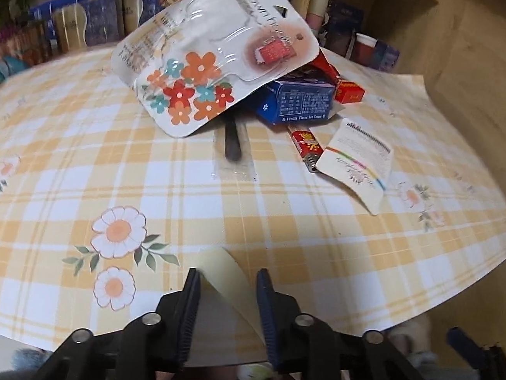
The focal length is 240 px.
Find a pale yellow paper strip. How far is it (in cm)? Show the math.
Location: (228, 281)
Endpoints: (226, 301), (248, 281)
Size in pixels = sqrt((248 - 226)^2 + (301 - 281)^2) = 30 px
True size ≈ 1.7 cm
Distance = focal length * true size / size in pixels = 240 * 1.7 / 30 = 13.6 cm
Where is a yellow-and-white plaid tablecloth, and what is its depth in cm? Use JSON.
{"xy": [54, 173], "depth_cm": 16.8}
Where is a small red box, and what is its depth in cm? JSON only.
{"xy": [349, 91], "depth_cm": 27.8}
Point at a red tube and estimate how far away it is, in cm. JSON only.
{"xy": [302, 144], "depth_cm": 19.9}
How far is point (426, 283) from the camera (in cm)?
13.6
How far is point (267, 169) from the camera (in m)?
0.19
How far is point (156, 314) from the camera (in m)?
0.08
